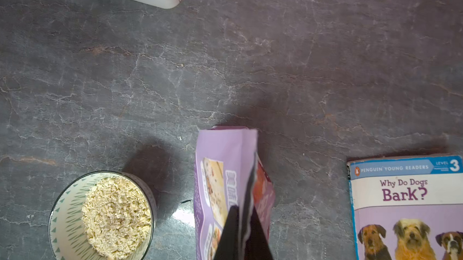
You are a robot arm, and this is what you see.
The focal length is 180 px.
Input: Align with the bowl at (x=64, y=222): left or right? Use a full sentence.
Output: To reach the bowl at (x=64, y=222), the hand has to go left.
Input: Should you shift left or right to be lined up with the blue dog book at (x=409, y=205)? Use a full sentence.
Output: Horizontally, the blue dog book at (x=409, y=205) is offset from the gripper to the right.
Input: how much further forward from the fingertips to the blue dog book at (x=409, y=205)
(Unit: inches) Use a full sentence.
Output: Along where the gripper points, the separation between its tips and the blue dog book at (x=409, y=205) is 4.6 inches.
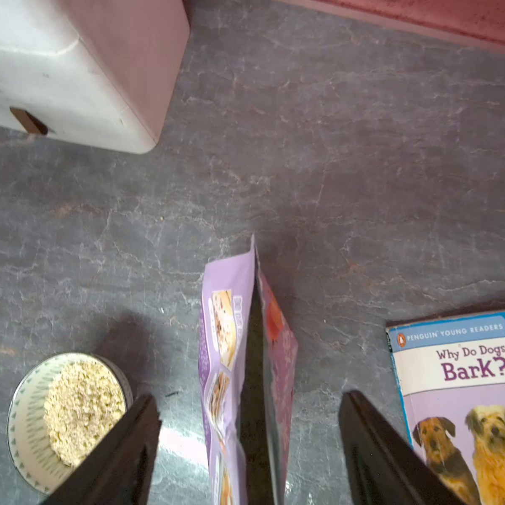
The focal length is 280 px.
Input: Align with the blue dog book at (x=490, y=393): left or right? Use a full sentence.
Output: To reach the blue dog book at (x=490, y=393), the hand has to go right.
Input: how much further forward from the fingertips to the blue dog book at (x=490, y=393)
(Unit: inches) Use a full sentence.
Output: Along where the gripper points, the separation between its tips and the blue dog book at (x=490, y=393) is 5.1 inches.
